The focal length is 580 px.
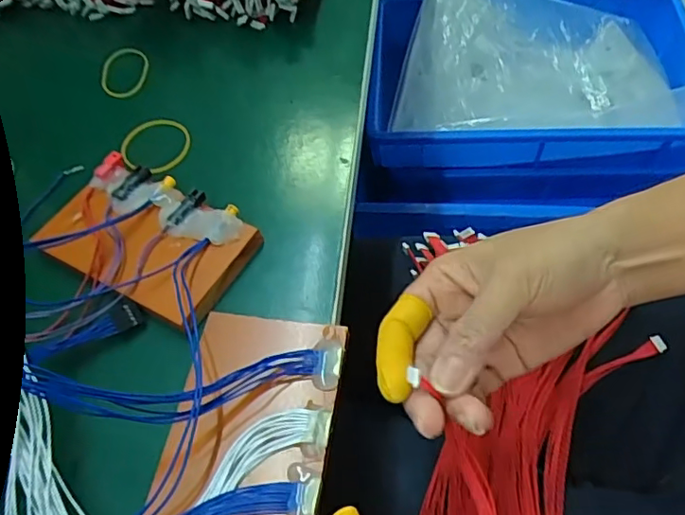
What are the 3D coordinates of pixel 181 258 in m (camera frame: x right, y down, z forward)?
(-0.089, 0.001, 0.317)

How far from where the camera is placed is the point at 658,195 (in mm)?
327

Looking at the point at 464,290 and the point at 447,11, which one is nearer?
the point at 464,290

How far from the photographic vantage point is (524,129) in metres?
0.692

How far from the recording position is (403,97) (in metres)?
0.785

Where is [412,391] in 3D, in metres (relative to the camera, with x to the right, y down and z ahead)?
(0.032, 0.062, 0.265)

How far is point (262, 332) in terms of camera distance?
0.979 feet

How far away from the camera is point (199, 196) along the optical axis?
0.340 meters

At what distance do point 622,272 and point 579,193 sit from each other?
50.2 cm

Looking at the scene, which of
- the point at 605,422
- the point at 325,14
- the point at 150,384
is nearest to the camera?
the point at 150,384

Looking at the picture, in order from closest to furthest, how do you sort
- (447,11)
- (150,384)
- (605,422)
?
(150,384)
(605,422)
(447,11)

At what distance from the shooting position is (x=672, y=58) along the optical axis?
823mm

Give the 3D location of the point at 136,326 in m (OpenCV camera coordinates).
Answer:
(-0.110, 0.037, 0.308)

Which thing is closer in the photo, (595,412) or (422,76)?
(595,412)

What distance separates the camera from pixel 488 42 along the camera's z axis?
79.3cm

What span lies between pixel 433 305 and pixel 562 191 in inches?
21.00

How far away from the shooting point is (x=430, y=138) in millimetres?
709

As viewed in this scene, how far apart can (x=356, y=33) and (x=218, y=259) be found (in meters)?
0.253

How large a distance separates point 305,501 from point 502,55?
0.697 metres

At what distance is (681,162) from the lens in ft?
2.364

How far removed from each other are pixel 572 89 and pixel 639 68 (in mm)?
98

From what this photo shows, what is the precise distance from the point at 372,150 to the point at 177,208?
442mm

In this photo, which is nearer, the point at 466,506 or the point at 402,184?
the point at 466,506
